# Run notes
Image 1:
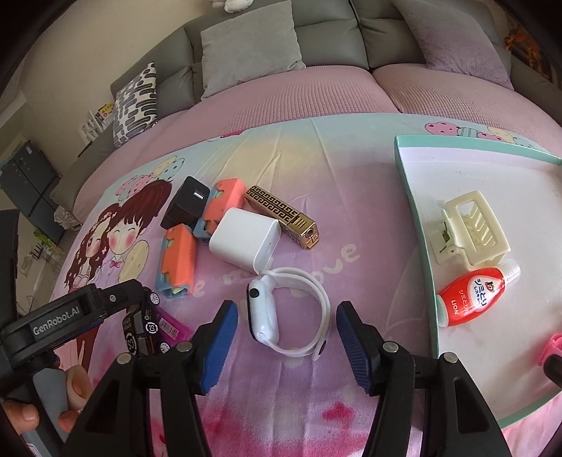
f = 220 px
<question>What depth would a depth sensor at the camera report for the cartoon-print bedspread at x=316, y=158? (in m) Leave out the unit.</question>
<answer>0.217</answer>
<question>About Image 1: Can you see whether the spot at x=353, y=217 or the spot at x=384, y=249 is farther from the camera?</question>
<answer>spot at x=353, y=217</answer>
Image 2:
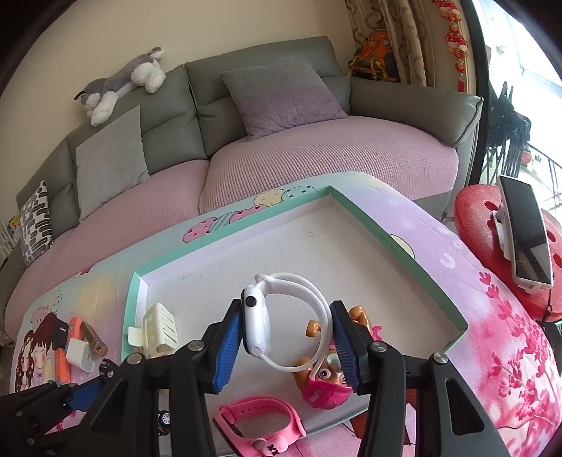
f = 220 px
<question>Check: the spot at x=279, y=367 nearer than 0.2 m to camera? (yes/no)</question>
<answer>Yes.</answer>
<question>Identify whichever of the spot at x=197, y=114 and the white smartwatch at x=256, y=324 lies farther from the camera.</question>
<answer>spot at x=197, y=114</answer>
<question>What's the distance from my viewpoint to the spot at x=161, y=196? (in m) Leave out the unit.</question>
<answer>0.510</answer>
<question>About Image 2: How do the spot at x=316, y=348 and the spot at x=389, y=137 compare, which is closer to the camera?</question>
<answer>spot at x=316, y=348</answer>
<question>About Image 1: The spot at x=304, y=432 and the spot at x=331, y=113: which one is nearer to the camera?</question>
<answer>spot at x=304, y=432</answer>
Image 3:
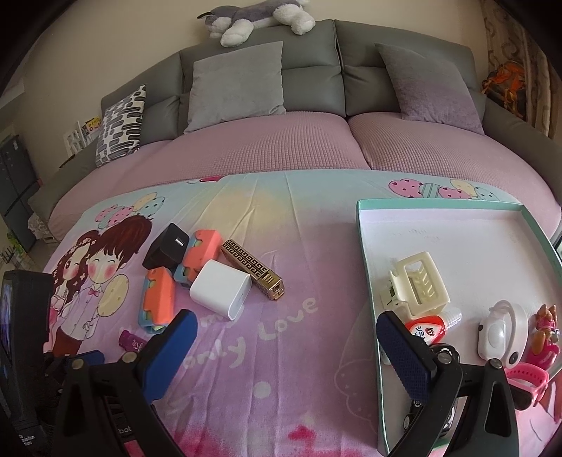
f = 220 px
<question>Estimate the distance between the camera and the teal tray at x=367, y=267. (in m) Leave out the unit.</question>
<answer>0.160</answer>
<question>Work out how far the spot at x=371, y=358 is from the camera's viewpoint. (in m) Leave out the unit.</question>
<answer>0.138</answer>
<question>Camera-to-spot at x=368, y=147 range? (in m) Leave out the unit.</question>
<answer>0.467</answer>
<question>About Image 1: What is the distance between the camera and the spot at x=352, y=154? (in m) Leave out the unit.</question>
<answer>0.205</answer>
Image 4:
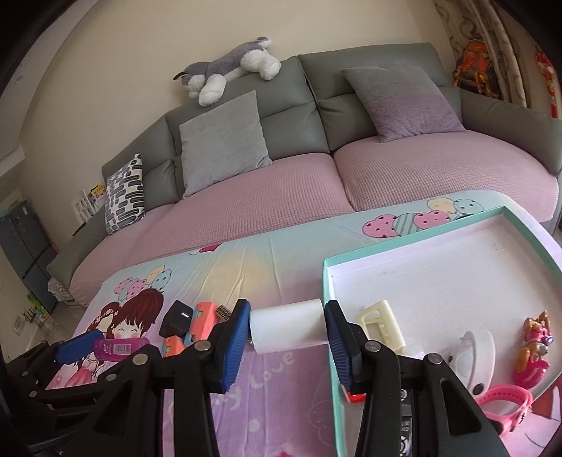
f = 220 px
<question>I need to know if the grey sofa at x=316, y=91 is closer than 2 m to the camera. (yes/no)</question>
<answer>Yes.</answer>
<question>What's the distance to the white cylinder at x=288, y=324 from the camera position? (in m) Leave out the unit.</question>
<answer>0.109</answer>
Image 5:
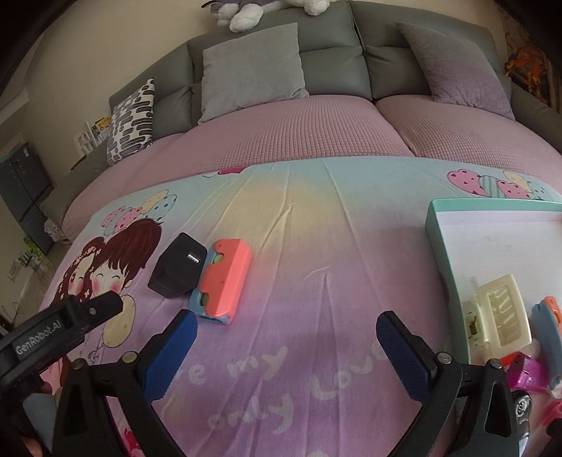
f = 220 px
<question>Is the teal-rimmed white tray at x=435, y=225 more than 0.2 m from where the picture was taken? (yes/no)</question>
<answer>No.</answer>
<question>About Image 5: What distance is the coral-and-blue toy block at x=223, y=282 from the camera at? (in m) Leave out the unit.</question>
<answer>0.155</answer>
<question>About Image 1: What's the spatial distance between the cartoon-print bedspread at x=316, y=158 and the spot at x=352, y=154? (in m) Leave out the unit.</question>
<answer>0.039</answer>
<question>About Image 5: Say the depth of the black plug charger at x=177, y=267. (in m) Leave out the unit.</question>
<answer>0.151</answer>
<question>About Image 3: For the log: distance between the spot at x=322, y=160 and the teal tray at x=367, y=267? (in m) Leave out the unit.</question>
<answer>0.301</answer>
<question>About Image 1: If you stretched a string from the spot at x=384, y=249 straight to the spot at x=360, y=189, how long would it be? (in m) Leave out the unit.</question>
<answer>0.063</answer>
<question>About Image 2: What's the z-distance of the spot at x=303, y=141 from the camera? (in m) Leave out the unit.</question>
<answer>0.547</answer>
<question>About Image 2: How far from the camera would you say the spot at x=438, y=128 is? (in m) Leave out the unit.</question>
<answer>0.493</answer>
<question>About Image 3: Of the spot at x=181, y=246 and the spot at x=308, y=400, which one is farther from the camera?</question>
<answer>spot at x=181, y=246</answer>
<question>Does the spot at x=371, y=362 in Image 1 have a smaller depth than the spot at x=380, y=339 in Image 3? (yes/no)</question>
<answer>Yes.</answer>
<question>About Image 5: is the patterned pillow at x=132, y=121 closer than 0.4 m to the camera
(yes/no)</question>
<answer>No.</answer>
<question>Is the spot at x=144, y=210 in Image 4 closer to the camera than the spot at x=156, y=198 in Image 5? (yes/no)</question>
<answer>No.</answer>
